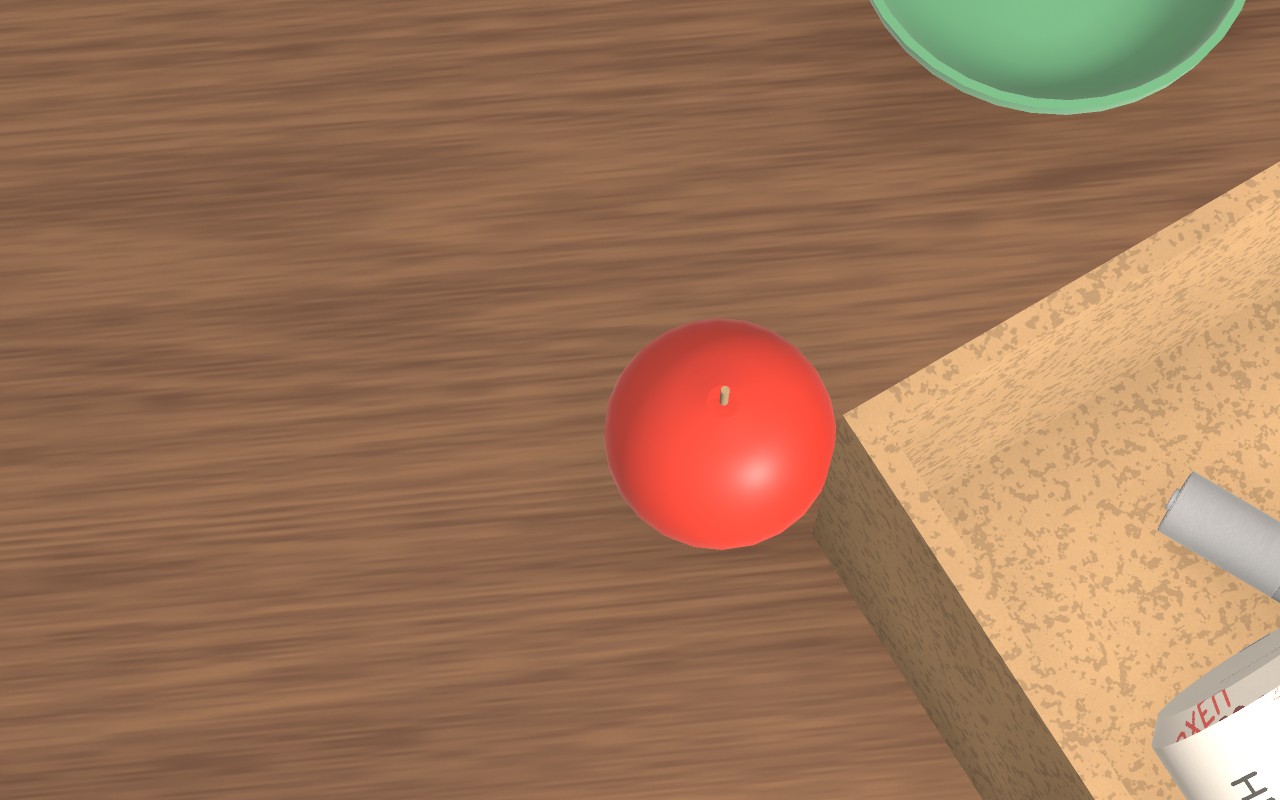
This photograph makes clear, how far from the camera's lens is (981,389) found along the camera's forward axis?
751 millimetres

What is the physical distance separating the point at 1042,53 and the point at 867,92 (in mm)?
58

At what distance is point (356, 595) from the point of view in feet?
2.731

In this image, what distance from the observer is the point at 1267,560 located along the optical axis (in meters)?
0.815

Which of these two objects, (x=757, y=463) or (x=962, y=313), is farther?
(x=962, y=313)

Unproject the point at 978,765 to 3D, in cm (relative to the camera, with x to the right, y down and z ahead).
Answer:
(9.8, 10.6, 79.6)

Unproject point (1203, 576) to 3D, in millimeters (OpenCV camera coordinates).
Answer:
(171, 54, 834)

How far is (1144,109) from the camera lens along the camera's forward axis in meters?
0.884

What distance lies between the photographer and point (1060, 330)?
741mm

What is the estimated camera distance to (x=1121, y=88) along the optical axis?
867mm

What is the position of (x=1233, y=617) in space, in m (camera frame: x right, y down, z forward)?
(0.179, 0.066, 0.830)

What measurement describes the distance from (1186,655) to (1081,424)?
78mm

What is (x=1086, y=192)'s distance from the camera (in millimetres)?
875

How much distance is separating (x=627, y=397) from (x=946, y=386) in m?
0.110

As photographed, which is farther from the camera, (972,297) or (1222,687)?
(972,297)

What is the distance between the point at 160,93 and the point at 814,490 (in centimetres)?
25.3

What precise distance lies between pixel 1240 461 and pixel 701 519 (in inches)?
6.91

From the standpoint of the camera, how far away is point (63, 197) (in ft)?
2.860

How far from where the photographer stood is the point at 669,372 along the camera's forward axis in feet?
2.601

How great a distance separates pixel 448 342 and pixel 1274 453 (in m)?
0.258
